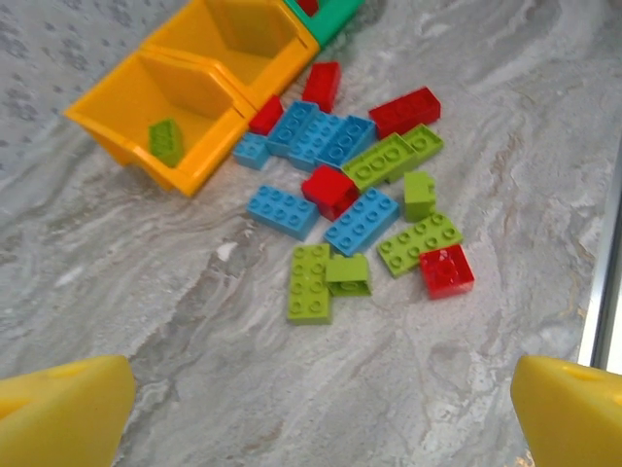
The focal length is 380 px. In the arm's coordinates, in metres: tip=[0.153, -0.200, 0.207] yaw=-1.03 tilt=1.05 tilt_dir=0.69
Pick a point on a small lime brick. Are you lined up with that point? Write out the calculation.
Small lime brick: pixel (348, 279)
Spot straight below the gripper: (397, 443)
Gap right in the image ≈ -0.021 m
Gap up in the image ≈ 0.106 m
Image right, in the arm's axes = (cos(yaw), sin(yaw)) = (cos(-1.03), sin(-1.03)) = (0.515, -0.857)
Image up, in the arm's axes = (-sin(yaw), cos(yaw)) = (0.857, 0.515)
Move = gap right × image right + gap up × image up = -0.021 × (0.515, -0.857) + 0.106 × (0.857, 0.515) = (0.080, 0.073) m
Goal = tip + move = (0.153, -0.200) + (0.080, 0.073) = (0.233, -0.127) m
Length of the move = √(0.080² + 0.073²) = 0.108 m
Lined up (within 0.02 m)? 0.108 ≥ 0.02, so no
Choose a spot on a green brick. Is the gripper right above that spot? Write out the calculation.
Green brick: pixel (434, 233)
Spot straight below the gripper: (397, 443)
Gap right in the image ≈ 0.048 m
Gap up in the image ≈ 0.150 m
Image right, in the arm's axes = (cos(yaw), sin(yaw)) = (cos(-1.03), sin(-1.03)) = (0.515, -0.857)
Image up, in the arm's axes = (-sin(yaw), cos(yaw)) = (0.857, 0.515)
Move = gap right × image right + gap up × image up = 0.048 × (0.515, -0.857) + 0.150 × (0.857, 0.515) = (0.153, 0.036) m
Goal = tip + move = (0.153, -0.200) + (0.153, 0.036) = (0.306, -0.164) m
Length of the move = √(0.153² + 0.036²) = 0.157 m
Lined up (within 0.02 m)? 0.157 ≥ 0.02, so no
